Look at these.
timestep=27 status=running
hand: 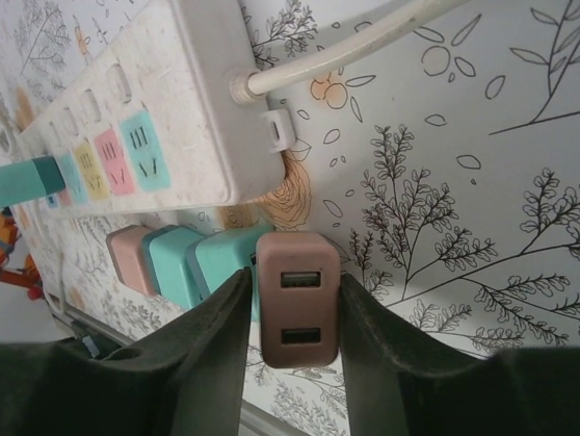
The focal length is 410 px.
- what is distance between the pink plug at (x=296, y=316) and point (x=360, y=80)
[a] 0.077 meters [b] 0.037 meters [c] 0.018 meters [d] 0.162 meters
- [a]
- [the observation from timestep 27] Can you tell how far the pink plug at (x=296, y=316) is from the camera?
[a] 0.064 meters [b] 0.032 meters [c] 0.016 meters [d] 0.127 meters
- [d]
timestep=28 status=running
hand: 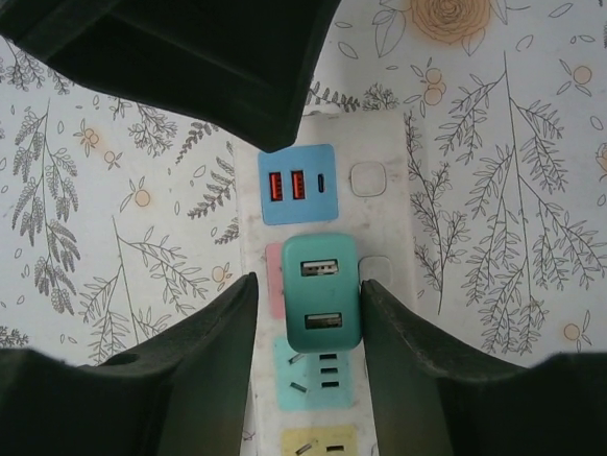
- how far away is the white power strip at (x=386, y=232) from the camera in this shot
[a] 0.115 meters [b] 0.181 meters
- [b]
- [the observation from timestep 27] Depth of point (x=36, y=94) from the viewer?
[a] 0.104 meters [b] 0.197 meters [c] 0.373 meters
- [c]
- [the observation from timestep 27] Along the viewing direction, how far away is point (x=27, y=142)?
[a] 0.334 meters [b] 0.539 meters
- [a]
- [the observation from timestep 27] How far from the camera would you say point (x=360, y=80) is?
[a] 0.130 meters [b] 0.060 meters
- [a]
